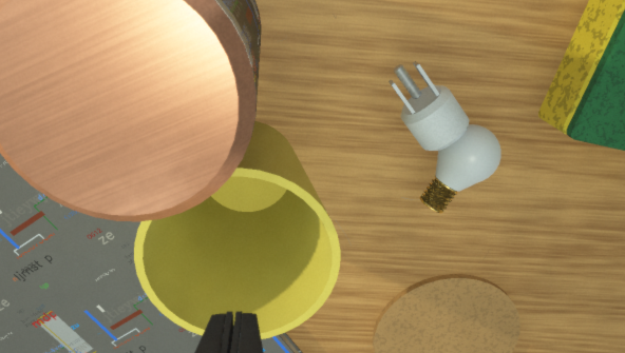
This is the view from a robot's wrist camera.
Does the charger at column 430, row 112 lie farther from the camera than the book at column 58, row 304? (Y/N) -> N
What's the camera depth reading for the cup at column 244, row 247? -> 0.238 metres
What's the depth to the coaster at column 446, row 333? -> 0.306 metres
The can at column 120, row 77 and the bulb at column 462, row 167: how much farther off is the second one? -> 0.123 metres
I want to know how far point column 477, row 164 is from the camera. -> 0.234 metres
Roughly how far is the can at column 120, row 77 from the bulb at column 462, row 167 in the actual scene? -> 0.167 metres
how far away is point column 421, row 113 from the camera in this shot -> 0.227 metres
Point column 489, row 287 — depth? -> 0.294 metres
